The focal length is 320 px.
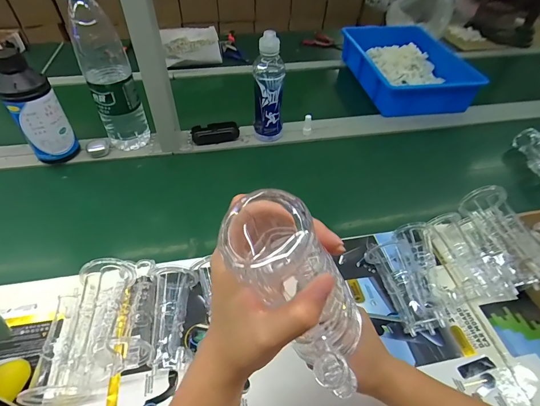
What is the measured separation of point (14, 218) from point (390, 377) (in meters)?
0.894

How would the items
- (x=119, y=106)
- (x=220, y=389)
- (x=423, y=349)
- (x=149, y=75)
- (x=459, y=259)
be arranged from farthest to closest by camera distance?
(x=119, y=106) → (x=149, y=75) → (x=459, y=259) → (x=423, y=349) → (x=220, y=389)

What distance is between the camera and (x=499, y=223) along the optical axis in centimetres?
48.8

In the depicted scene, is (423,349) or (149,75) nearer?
(423,349)

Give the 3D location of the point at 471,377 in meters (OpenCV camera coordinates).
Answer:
(0.262, 0.227, 0.422)

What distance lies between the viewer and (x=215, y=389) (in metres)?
0.219

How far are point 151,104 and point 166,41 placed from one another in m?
0.621

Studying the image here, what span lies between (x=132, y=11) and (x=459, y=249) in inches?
25.84

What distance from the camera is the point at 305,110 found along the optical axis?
130.8 centimetres

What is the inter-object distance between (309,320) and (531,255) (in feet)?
1.436

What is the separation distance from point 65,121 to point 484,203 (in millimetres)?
801

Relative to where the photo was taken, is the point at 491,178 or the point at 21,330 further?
the point at 491,178

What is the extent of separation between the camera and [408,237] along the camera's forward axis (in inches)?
20.66

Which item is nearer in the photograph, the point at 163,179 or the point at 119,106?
the point at 119,106

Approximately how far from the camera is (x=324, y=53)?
125.8cm

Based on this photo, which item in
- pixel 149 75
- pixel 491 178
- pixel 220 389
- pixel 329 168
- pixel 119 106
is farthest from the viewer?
pixel 329 168

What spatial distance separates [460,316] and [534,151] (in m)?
0.490

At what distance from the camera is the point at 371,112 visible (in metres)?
0.983

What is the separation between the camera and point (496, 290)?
49.7 cm

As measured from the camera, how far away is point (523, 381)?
42.0 cm

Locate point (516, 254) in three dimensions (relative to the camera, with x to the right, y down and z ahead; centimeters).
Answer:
(35.0, 7.3, 46.0)

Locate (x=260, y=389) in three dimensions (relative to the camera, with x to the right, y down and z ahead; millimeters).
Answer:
(-13, 234, 408)

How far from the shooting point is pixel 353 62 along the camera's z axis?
3.410 feet
